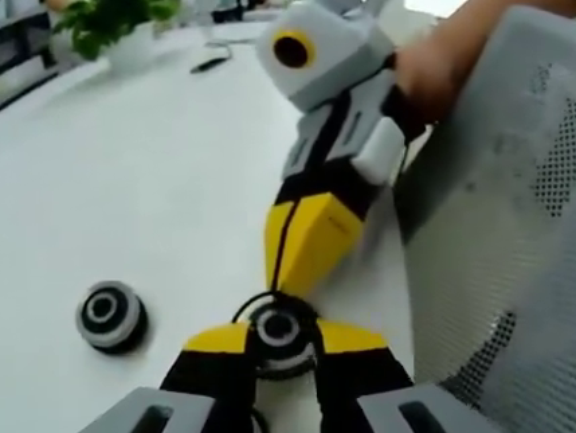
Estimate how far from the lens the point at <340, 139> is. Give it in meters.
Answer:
The depth is 0.147 meters.
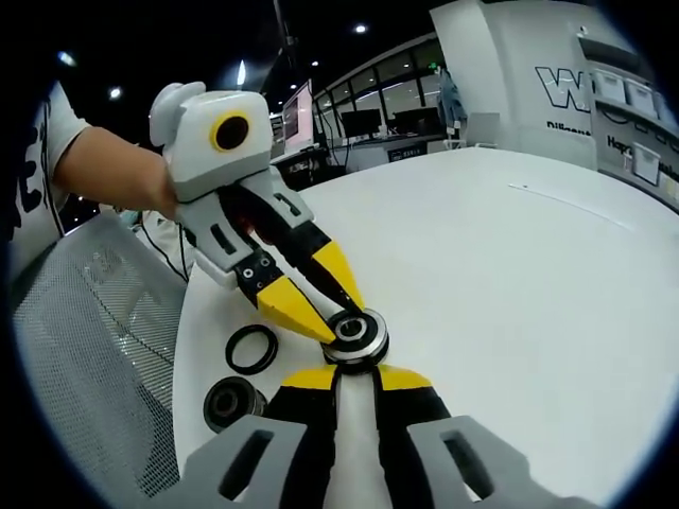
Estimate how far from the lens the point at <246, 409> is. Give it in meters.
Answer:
The depth is 0.096 meters.
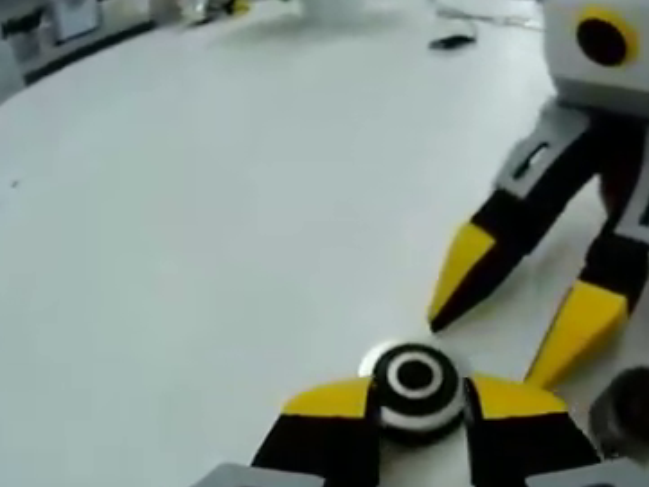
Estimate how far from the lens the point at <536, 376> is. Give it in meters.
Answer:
The depth is 0.115 meters.
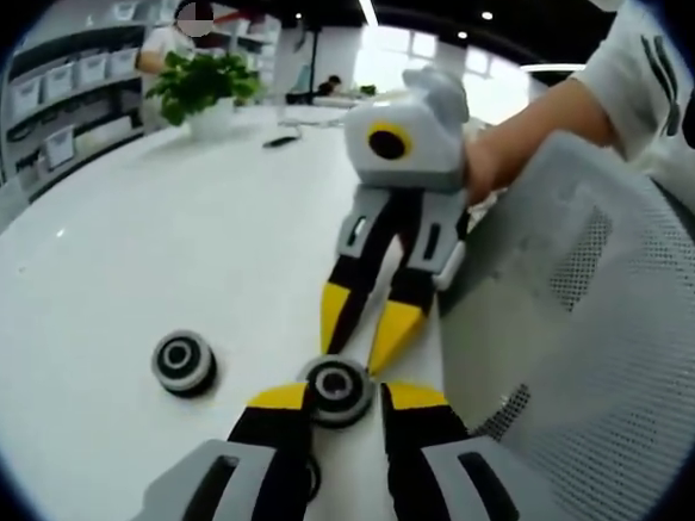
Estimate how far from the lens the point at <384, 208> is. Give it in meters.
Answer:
The depth is 0.182 meters.
